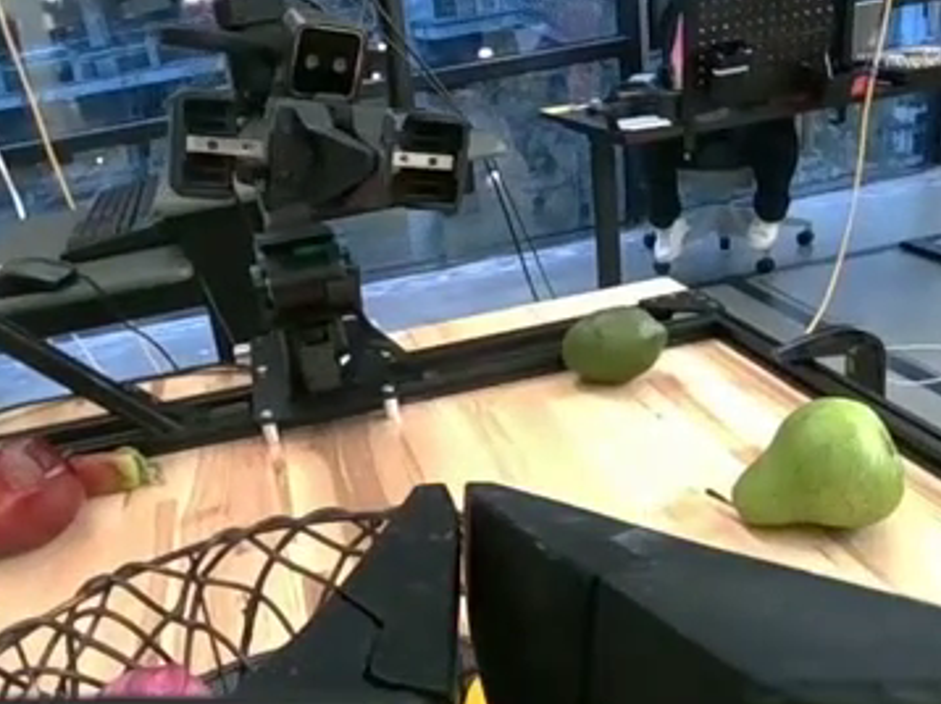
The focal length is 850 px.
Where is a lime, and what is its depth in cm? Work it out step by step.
Pixel: (616, 340)
Opposite edges: (580, 378), (645, 313)
Apparent span = sqrt((645 - 580)**2 + (378 - 313)**2) = 92 px
Physical span ~ 7.6 cm
Depth = focal length * physical span / apparent span = 850 * 7.6 / 92 = 70.2 cm
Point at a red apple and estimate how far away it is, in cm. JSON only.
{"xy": [22, 497], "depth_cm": 58.6}
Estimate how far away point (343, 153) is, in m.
0.536
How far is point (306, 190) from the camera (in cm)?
55.8
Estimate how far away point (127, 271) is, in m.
1.080
